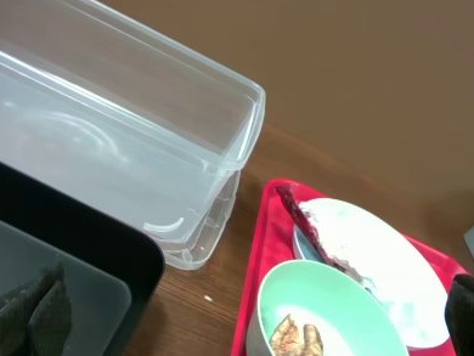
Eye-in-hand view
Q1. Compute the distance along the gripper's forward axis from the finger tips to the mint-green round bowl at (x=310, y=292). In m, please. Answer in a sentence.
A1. Along the tool axis, the mint-green round bowl at (x=310, y=292) sits beyond the tool tip by 0.166 m.

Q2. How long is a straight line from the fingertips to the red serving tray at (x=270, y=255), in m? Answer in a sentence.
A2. The separation between the fingertips and the red serving tray at (x=270, y=255) measures 0.283 m.

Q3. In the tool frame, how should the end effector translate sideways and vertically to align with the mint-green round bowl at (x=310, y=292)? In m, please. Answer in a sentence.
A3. The gripper should go 0.042 m to the right and 0.166 m down.

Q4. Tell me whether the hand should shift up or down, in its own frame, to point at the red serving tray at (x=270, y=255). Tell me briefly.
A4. Move the gripper down.

